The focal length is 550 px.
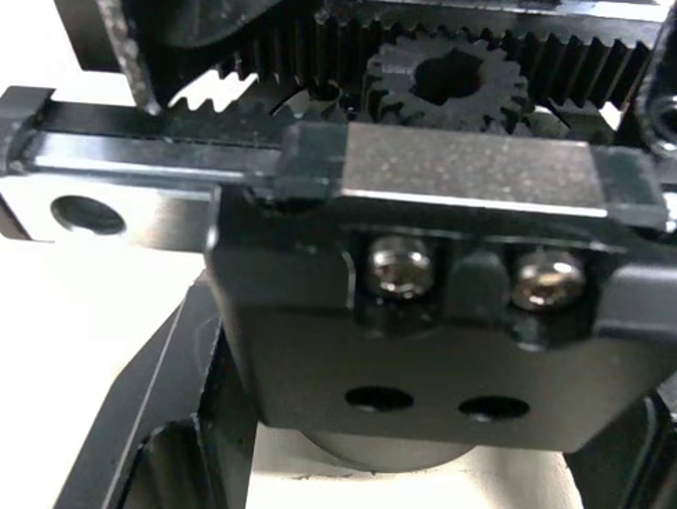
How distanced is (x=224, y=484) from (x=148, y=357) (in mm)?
17

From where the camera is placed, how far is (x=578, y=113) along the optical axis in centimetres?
6.3

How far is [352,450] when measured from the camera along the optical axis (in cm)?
8.5

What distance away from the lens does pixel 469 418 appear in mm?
50

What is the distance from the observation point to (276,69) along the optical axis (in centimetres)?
6.4

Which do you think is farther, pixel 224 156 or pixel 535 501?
pixel 535 501

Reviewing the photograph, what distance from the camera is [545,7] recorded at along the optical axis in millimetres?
61

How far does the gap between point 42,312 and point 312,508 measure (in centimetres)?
6.3

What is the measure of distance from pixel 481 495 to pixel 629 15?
0.237 ft

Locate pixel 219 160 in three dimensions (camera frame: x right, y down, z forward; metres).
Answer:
(-0.010, -0.008, 0.048)

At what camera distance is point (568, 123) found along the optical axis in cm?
6.2

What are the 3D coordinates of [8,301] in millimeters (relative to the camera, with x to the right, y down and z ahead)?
(-65, 9, 107)

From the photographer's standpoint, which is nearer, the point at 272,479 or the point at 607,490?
the point at 607,490

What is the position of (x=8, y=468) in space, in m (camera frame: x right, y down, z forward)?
(-0.053, 0.035, 0.090)

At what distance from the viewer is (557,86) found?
2.51 inches

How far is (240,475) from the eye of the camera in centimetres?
6.9

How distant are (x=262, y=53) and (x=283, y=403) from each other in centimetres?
3.9

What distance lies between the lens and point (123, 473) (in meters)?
0.05

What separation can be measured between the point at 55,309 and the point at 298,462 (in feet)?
0.18

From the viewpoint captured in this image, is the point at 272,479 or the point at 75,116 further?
the point at 272,479
